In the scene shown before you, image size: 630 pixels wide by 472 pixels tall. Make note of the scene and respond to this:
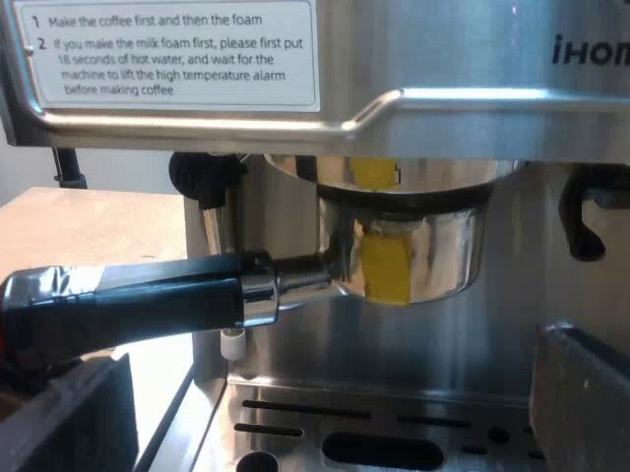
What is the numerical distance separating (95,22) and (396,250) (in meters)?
0.103

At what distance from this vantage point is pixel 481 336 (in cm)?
29.8

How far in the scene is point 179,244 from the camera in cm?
58.7

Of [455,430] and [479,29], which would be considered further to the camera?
[455,430]

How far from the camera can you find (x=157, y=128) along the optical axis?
0.147 meters

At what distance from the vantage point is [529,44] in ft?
0.420

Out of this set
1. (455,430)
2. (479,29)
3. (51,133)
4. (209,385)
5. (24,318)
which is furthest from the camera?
(209,385)

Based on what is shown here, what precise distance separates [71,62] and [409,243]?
0.345 ft

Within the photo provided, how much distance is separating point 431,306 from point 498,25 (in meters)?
0.184

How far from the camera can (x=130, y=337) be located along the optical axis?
0.189m

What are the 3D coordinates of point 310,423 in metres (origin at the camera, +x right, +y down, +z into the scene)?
(-0.007, 0.087, 0.298)

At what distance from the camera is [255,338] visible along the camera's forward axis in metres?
0.316

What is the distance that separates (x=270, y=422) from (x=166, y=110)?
0.195m

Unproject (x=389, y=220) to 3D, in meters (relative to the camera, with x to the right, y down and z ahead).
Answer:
(0.020, -0.008, 0.183)

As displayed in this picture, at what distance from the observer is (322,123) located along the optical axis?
0.142 m

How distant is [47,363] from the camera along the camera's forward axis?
18.2cm

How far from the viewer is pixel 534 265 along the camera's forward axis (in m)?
0.278

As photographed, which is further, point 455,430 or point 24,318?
point 455,430

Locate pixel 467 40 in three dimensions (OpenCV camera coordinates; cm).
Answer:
(3.1, -4.4, 12.9)

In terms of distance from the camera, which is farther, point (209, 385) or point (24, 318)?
point (209, 385)

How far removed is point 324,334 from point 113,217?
40.9 cm

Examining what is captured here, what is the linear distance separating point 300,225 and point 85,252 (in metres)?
0.363

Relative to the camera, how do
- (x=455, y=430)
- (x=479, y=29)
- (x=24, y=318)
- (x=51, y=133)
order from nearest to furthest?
(x=479, y=29), (x=51, y=133), (x=24, y=318), (x=455, y=430)
